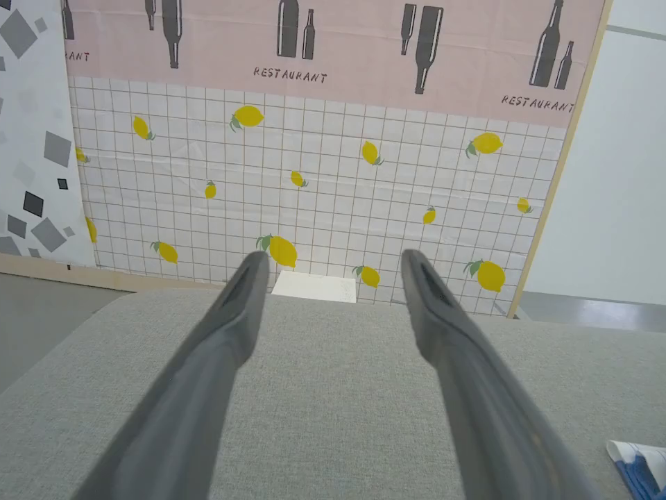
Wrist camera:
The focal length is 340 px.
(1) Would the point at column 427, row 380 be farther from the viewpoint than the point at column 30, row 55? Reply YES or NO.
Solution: NO.
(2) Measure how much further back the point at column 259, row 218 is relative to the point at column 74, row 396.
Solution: 64.4 cm.
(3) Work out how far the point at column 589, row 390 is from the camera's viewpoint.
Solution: 34.3 cm.
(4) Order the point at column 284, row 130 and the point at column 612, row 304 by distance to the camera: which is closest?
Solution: The point at column 284, row 130.
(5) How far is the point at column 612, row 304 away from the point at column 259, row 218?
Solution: 121.8 cm.
